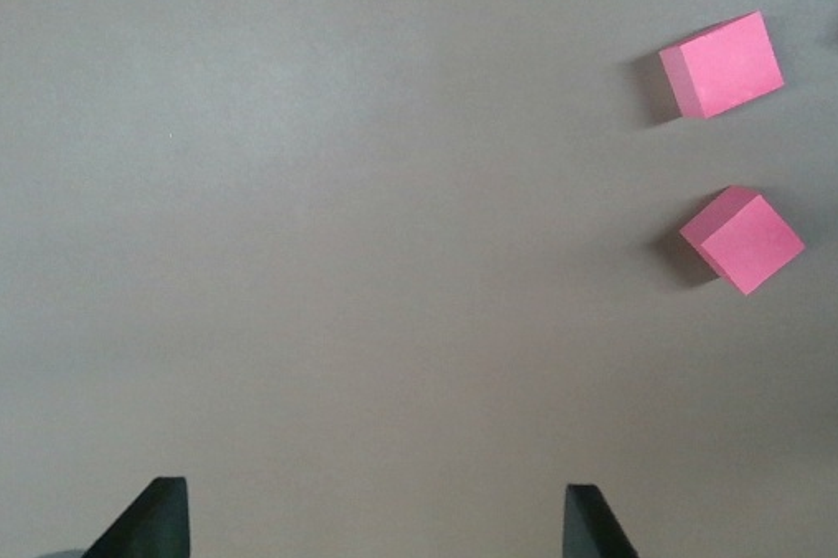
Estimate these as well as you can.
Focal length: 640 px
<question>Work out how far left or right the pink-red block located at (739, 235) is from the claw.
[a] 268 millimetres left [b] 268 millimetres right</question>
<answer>b</answer>
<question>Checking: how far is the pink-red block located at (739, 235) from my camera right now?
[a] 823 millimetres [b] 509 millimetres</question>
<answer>b</answer>
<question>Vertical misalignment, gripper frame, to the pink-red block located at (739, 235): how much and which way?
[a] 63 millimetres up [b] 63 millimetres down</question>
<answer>a</answer>
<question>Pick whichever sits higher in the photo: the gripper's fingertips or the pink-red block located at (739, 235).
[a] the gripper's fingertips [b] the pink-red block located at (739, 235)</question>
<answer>b</answer>
